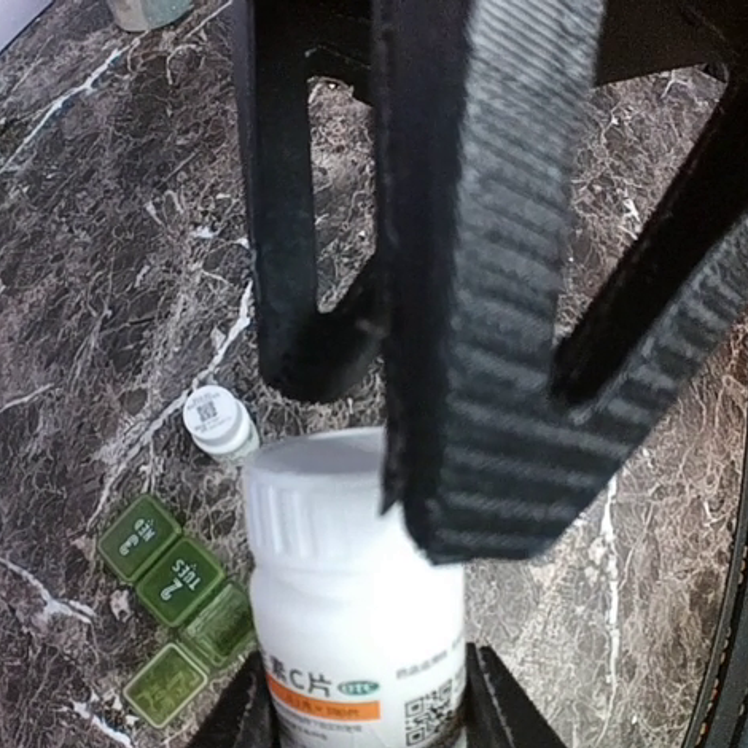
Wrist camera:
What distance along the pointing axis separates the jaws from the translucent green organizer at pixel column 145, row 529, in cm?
Close to 12.9 cm.
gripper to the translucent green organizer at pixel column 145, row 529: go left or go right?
Easy: left.
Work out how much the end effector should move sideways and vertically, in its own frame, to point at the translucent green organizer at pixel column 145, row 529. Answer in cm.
It's 10.6 cm left and 7.4 cm down in the gripper's frame.
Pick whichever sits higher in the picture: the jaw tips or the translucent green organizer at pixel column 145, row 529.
In the picture, the translucent green organizer at pixel column 145, row 529 appears higher than the jaw tips.
